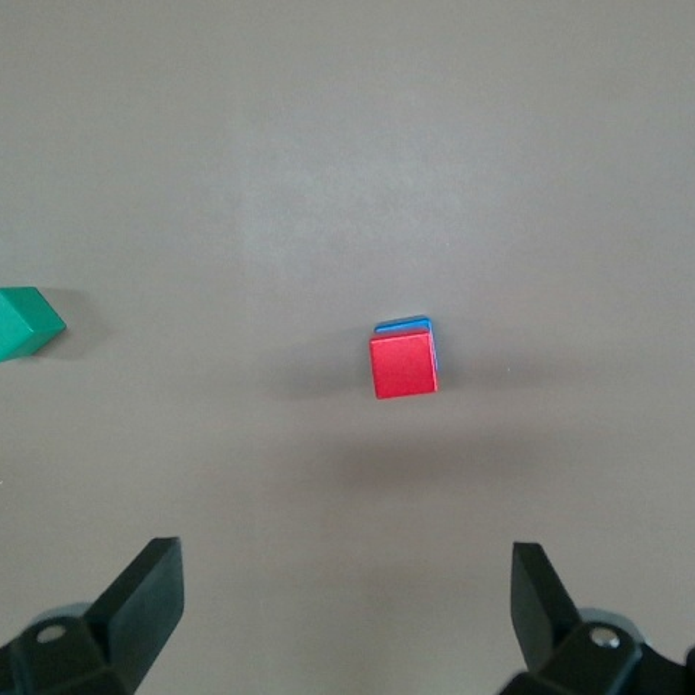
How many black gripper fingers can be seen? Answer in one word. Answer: Two
What planar move lines the claw up with the red block at (403, 364), no forward motion? Report lengths in cm. Answer: 2.5 centimeters to the right; 1.5 centimeters up.
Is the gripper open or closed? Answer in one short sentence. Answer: The gripper is open.
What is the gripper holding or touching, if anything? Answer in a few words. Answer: Nothing at all
Give the depth of the red block at (403, 364) relative to the camera. Report lengths in cm. Answer: 44.7 centimeters.
